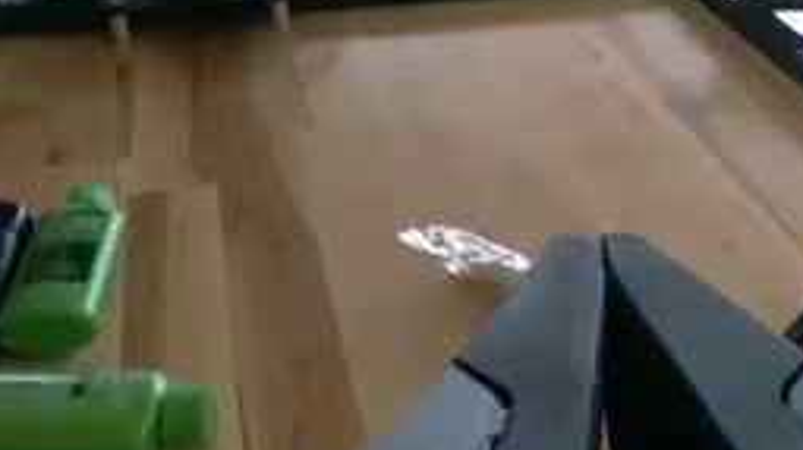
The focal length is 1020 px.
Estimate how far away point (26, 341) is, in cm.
40.1
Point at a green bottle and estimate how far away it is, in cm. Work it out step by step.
Position in the image: (48, 319)
Endpoints: (31, 258), (109, 290)
Size in the image = √((109 − 31)² + (290 − 258)²) = 84 px
Actual size ≈ 3.6 cm
Distance = focal length × actual size ÷ size in the image = 1020 × 3.6 ÷ 84 = 43.7 cm
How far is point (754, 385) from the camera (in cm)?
7.1
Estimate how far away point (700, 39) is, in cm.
71.4
